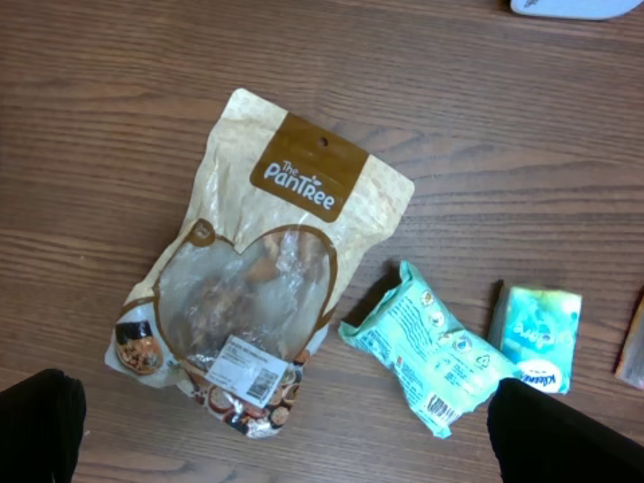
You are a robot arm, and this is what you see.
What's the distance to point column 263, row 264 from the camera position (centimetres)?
30.9
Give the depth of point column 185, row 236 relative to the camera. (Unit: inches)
12.5
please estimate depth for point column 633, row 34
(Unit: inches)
13.8
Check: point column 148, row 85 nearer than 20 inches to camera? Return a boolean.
True
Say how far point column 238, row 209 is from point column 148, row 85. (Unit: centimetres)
12.7
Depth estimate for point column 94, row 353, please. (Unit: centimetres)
33.1
